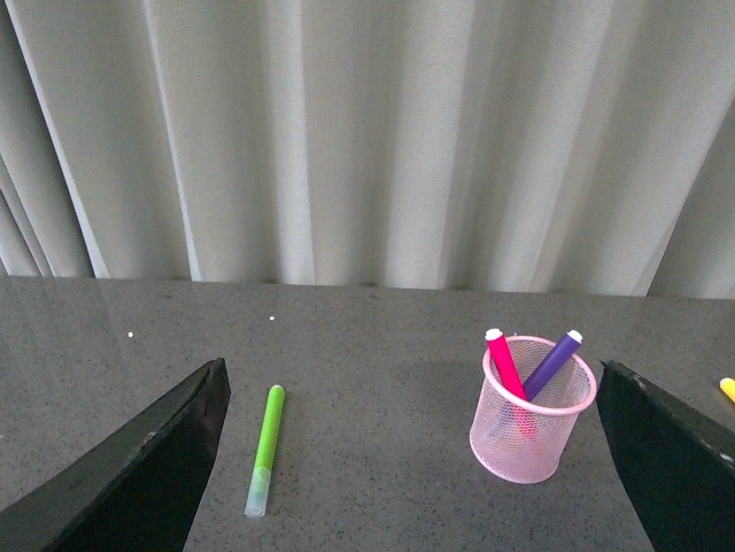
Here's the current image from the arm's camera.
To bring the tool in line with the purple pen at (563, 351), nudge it right.
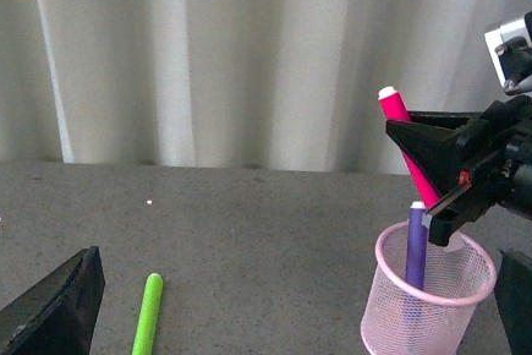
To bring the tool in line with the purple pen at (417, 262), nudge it right.
